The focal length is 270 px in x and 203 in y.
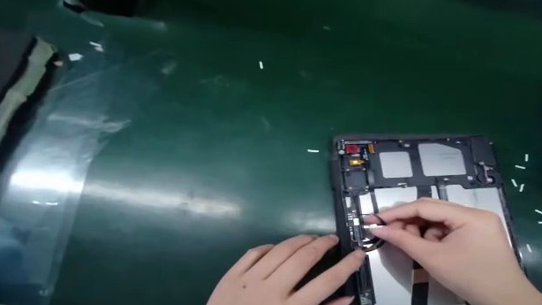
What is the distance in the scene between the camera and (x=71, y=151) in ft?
0.925

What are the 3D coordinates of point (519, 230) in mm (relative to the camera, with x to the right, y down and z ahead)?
(232, 91, 200)

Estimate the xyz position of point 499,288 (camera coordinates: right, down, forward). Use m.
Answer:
(0.138, 0.106, 0.121)

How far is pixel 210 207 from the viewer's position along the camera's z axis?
243 millimetres

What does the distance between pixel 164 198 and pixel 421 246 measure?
213 millimetres

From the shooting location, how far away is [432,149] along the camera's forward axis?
234mm

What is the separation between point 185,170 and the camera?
262mm

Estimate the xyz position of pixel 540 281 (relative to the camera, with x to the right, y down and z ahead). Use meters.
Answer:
(0.242, 0.147, 0.175)

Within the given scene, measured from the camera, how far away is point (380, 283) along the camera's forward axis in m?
0.179

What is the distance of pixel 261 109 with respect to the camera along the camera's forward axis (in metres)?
0.289

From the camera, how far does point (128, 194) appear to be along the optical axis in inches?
10.12

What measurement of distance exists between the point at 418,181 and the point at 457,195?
40 mm

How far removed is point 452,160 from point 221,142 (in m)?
0.211

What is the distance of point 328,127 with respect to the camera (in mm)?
274

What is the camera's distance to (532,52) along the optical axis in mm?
318
